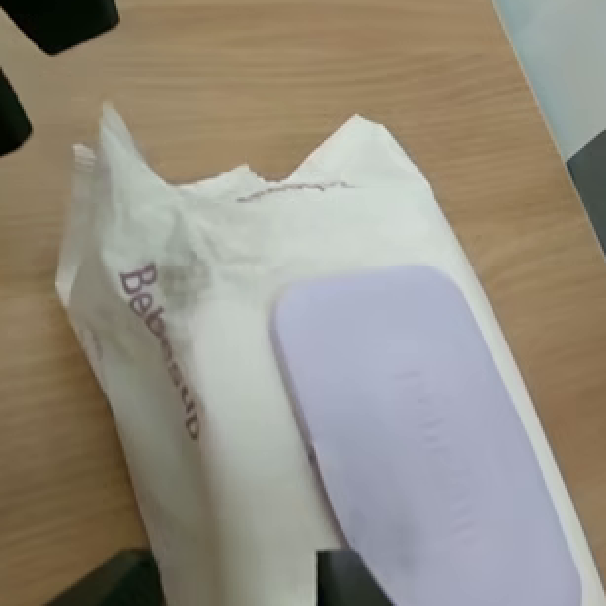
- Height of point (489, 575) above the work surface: 8.1 centimeters
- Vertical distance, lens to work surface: 24.2 centimeters
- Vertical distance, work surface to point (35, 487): 0.0 centimeters
